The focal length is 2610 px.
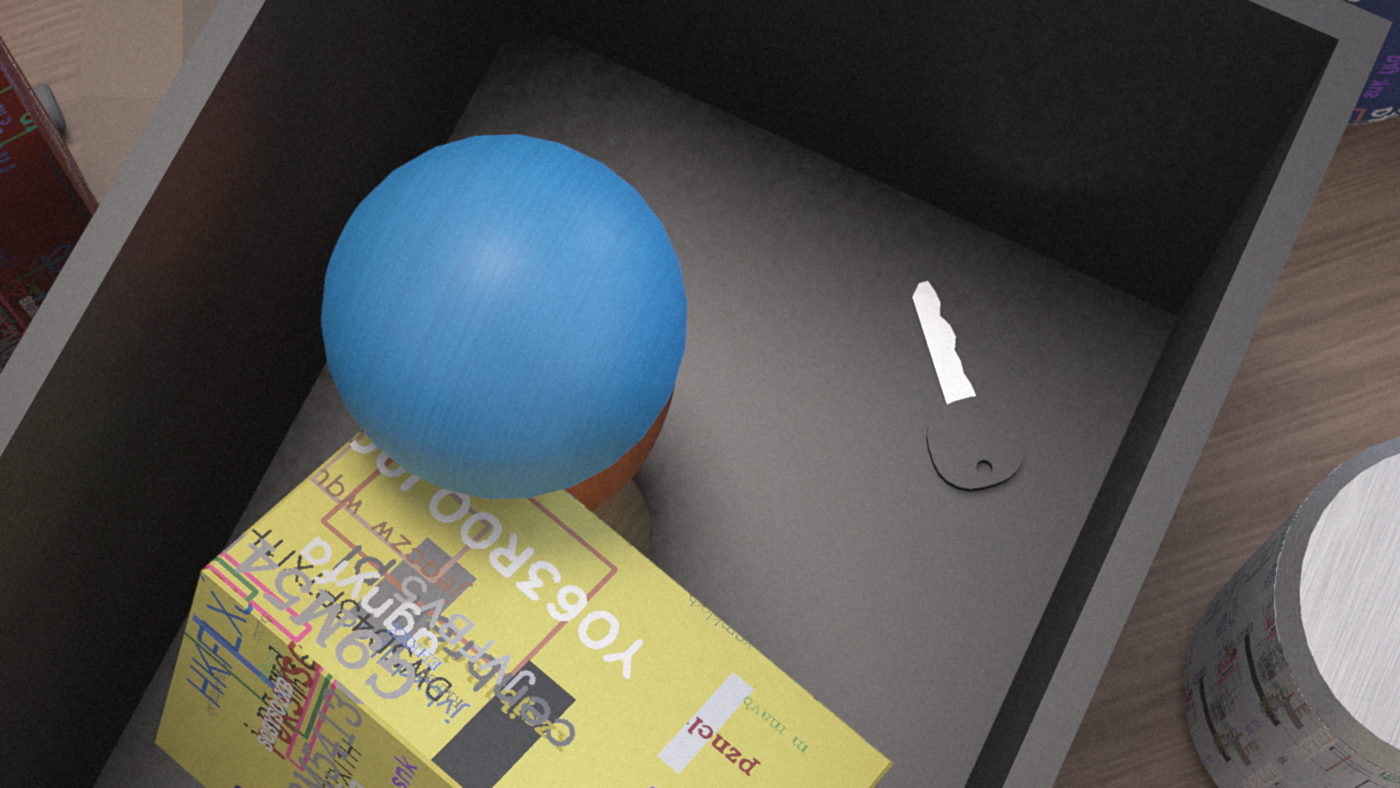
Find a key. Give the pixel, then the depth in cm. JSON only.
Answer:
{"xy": [964, 413], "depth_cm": 63.9}

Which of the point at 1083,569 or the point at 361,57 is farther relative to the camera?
the point at 361,57

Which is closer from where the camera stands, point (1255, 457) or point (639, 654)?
point (639, 654)

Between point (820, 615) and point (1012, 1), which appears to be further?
point (820, 615)

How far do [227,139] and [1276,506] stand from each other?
28.0cm

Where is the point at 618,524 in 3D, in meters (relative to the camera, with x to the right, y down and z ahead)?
(-0.019, 0.030, 0.596)

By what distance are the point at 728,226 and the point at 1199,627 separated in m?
0.152

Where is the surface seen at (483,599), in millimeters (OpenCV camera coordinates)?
(-41, 39, 497)

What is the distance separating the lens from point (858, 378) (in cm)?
64.5

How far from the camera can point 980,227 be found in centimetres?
65.6

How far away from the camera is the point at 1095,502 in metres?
0.624

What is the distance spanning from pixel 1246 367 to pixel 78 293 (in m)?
0.305

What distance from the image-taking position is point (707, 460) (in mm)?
639

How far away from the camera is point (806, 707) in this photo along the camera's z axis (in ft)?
1.655

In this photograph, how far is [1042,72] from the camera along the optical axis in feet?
1.838

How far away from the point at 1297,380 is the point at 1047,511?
7.3cm

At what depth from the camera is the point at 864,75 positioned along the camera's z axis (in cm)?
60.4

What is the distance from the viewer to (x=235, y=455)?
23.85 inches
